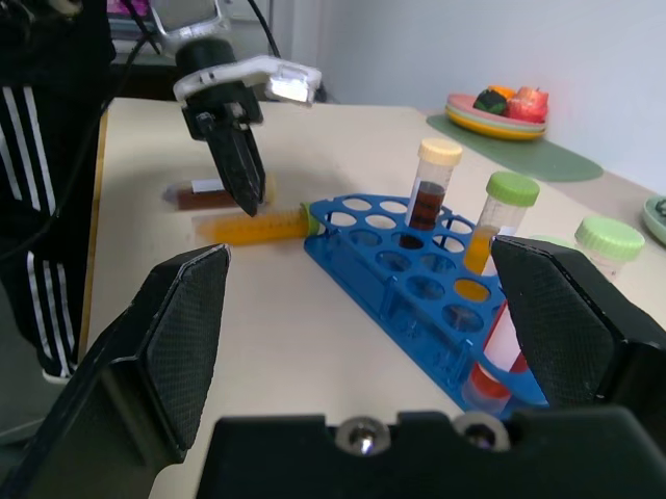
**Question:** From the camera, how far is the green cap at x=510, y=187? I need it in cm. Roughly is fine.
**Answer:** 28 cm

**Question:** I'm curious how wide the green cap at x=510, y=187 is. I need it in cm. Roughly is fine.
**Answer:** 3 cm

